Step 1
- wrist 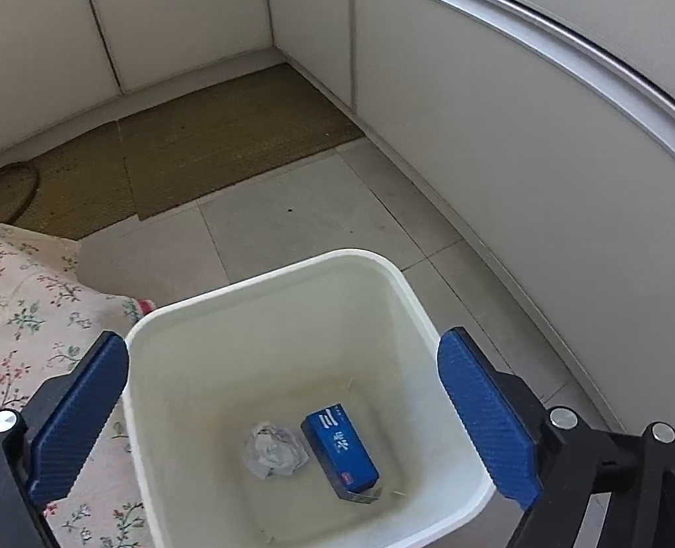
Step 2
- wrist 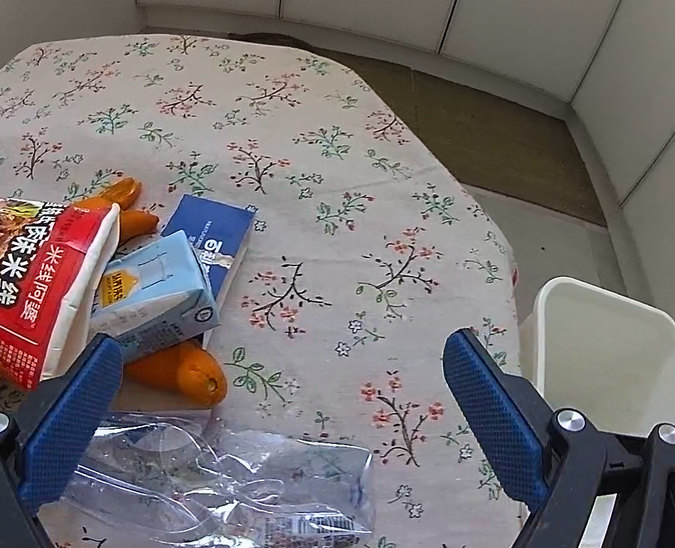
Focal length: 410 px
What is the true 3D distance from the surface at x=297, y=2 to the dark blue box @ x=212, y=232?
815 mm
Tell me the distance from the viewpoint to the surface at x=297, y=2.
798 mm
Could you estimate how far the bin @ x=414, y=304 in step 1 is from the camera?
296 mm
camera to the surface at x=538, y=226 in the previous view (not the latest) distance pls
427 mm
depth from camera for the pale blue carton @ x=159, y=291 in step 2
186 mm
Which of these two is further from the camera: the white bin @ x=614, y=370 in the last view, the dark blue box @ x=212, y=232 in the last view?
the white bin
